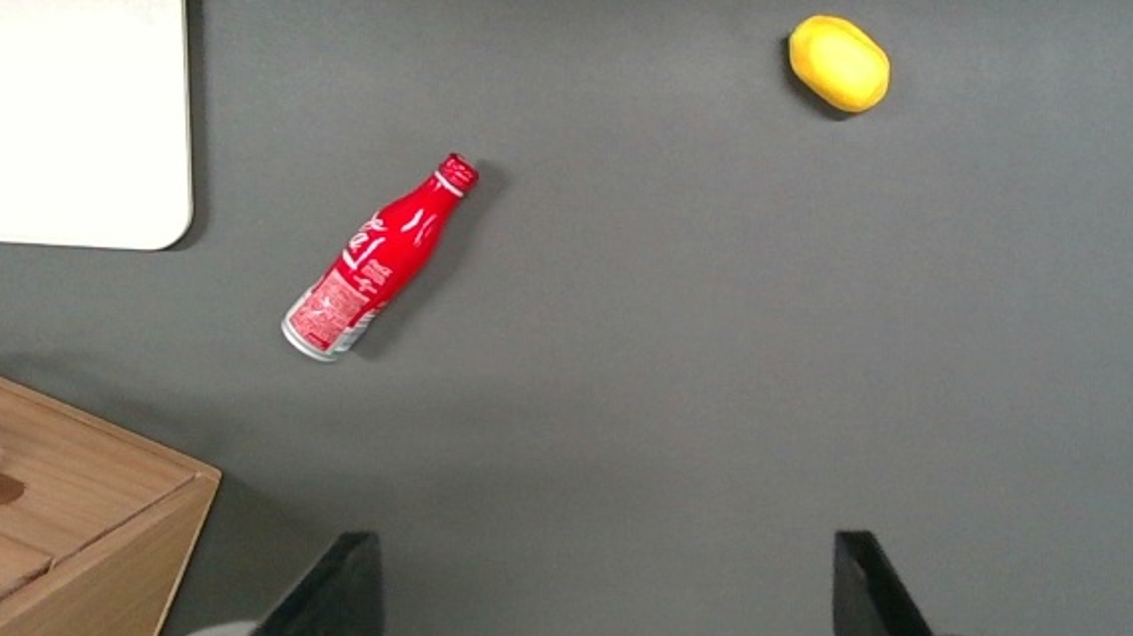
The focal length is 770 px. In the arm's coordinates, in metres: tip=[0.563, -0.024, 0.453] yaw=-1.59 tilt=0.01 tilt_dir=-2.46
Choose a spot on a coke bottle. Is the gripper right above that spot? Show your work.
Coke bottle: pixel (379, 258)
Spot straight below the gripper: (634, 272)
Error right in the image ≈ -0.183 m
Error up in the image ≈ 0.020 m
Image right, in the arm's axes = (cos(yaw), sin(yaw)) = (cos(-1.59), sin(-1.59)) = (-0.019, -1.000)
Image up, in the arm's axes = (-sin(yaw), cos(yaw)) = (1.000, -0.019)
Move = error right · image right + error up · image up = -0.183 · (-0.019, -1.000) + 0.020 · (1.000, -0.019) = (0.023, 0.183) m
New position = tip + move = (0.563, -0.024) + (0.023, 0.183) = (0.586, 0.159) m
Length of the move = √(0.023² + 0.183²) = 0.184 m
Lined up (within 0.02 m)? 0.184 ≥ 0.02, so no
